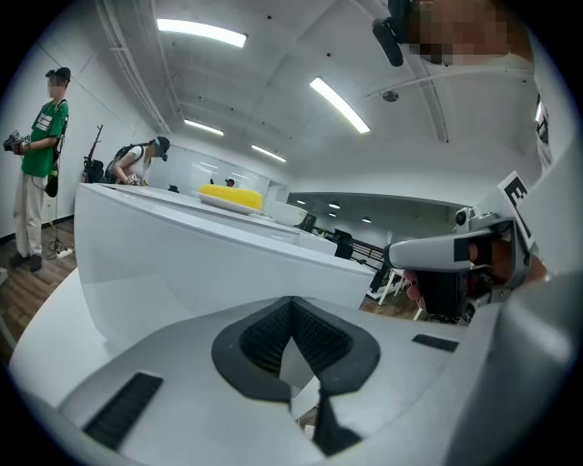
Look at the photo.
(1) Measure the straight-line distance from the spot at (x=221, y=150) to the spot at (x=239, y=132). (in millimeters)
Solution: 955 mm
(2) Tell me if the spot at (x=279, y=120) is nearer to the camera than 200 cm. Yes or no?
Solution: No
